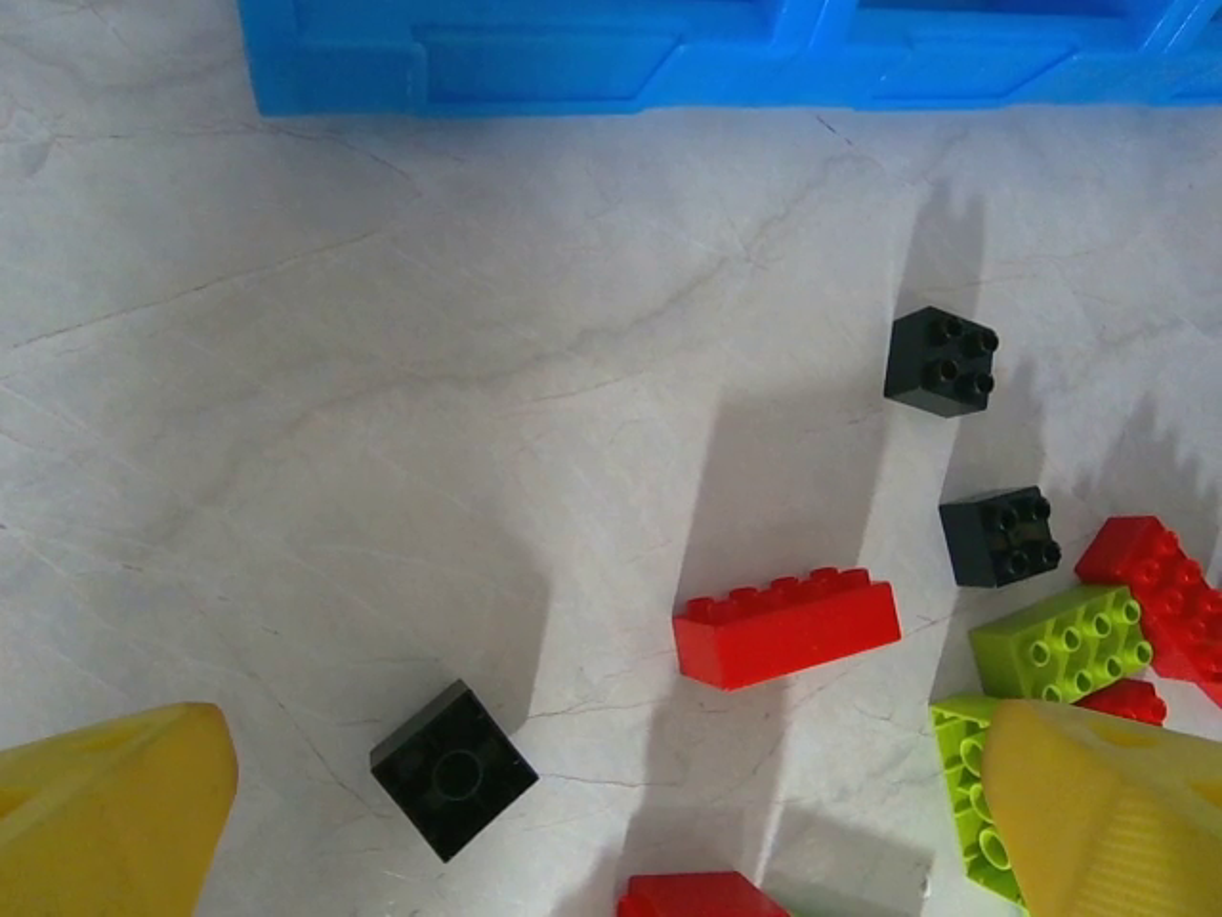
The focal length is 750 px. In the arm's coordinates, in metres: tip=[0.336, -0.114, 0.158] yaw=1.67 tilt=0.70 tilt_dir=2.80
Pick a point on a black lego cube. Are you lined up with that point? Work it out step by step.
Black lego cube: at (447, 765)
Going straight down, the gripper lands at: (447, 653)
Error right in the picture ≈ -0.003 m
Error up in the picture ≈ -0.027 m
Picture right, in the arm's axes = (cos(yaw), sin(yaw)) = (cos(1.67), sin(1.67)) = (-0.099, 0.995)
Picture up, in the arm's axes = (-sin(yaw), cos(yaw)) = (-0.995, -0.099)
Move = error right × picture right + error up × picture up = -0.003 × (-0.099, 0.995) + (-0.027) × (-0.995, -0.099) = (0.027, 0.000) m
Target = tip + move = (0.336, -0.114) + (0.027, 0.000) = (0.363, -0.114) m
Length of the move = √(0.027² + 0.000²) = 0.027 m
Lined up (within 0.02 m)? 0.027 ≥ 0.02, so no
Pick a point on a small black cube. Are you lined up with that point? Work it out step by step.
Small black cube: at (999, 535)
Going straight down, the gripper lands at: (447, 653)
Error right in the picture ≈ 0.191 m
Error up in the picture ≈ 0.035 m
Picture right, in the arm's axes = (cos(yaw), sin(yaw)) = (cos(1.67), sin(1.67)) = (-0.099, 0.995)
Picture up, in the arm's axes = (-sin(yaw), cos(yaw)) = (-0.995, -0.099)
Move = error right × picture right + error up × picture up = 0.191 × (-0.099, 0.995) + 0.035 × (-0.995, -0.099) = (-0.054, 0.187) m
Target = tip + move = (0.336, -0.114) + (-0.054, 0.187) = (0.282, 0.073) m
Length of the move = √((-0.054)² + 0.187²) = 0.195 m
Lined up (within 0.02 m)? 0.195 ≥ 0.02, so no
